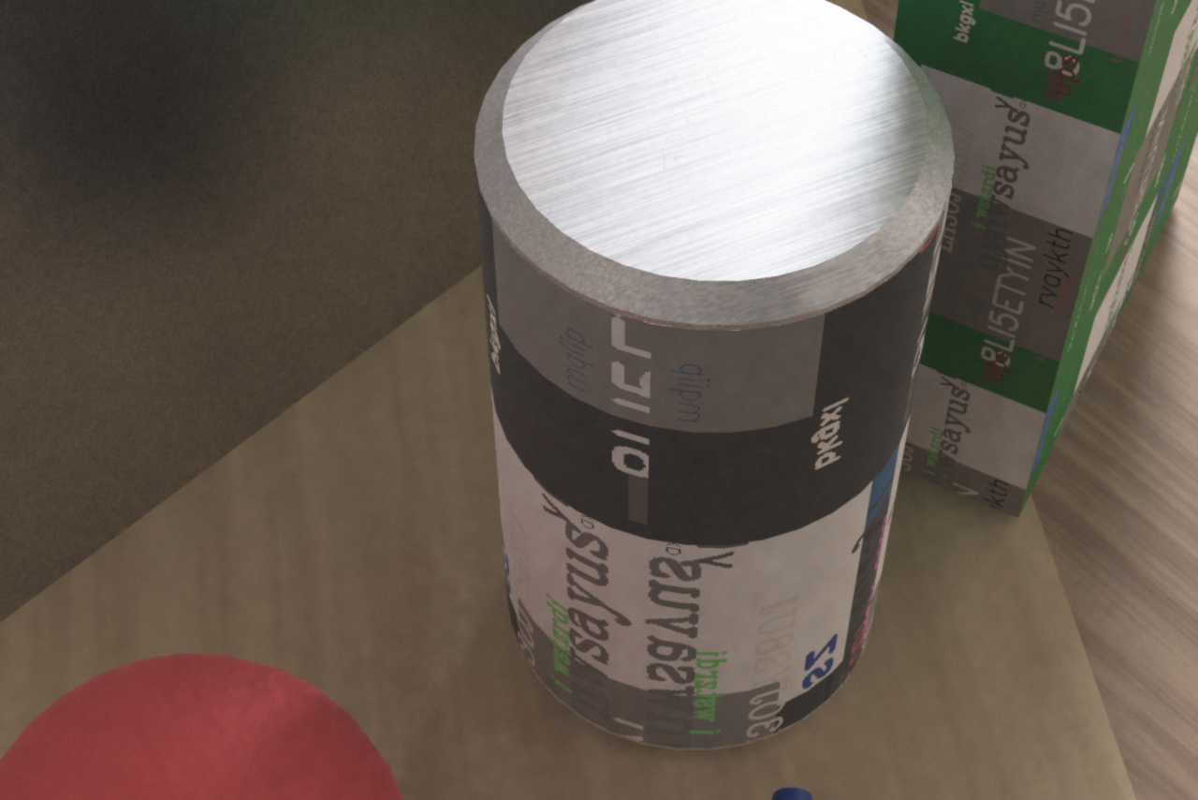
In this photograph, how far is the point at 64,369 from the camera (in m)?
0.35

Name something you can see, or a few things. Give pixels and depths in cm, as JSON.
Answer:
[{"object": "can", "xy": [704, 349], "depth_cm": 27.5}]

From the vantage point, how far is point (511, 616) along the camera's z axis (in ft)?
1.23

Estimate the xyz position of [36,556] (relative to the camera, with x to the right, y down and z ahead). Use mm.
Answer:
(-101, 28, 379)

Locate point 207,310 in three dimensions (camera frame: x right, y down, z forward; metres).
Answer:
(-0.069, -0.016, 0.375)

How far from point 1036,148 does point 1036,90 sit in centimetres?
1.2

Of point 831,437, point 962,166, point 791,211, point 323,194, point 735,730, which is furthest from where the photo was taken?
point 323,194

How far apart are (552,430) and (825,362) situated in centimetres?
4.4

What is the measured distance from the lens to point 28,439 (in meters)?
0.36

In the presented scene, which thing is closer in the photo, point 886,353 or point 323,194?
point 886,353

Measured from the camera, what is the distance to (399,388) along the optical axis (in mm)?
415

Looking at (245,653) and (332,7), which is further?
(245,653)

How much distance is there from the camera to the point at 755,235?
0.903 ft

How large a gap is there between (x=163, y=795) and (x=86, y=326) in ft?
0.32

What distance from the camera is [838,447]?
30.1 centimetres

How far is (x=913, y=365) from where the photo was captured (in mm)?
308

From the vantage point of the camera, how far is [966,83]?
1.057 ft

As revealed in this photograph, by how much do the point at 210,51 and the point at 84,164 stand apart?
2.7 cm
